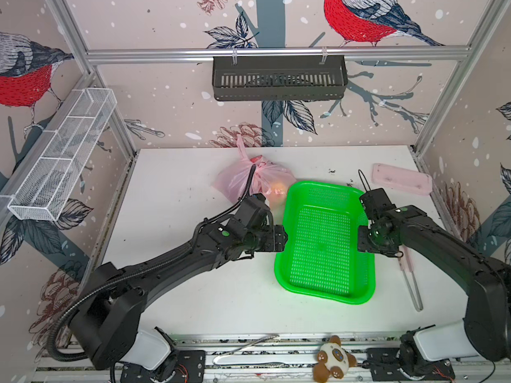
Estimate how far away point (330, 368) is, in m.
0.721
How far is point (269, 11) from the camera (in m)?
0.901
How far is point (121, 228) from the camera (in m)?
1.022
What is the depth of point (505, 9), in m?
0.848
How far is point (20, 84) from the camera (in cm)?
73.7
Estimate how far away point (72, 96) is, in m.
0.900
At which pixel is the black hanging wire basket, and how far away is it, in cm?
(234, 78), 97.4 cm
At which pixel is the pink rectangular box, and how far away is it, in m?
(409, 180), 1.106 m
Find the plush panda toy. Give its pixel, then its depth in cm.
(333, 359), 73.0 cm
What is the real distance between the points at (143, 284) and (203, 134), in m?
0.865
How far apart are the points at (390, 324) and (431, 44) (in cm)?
85.9
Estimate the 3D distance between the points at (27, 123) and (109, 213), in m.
0.448
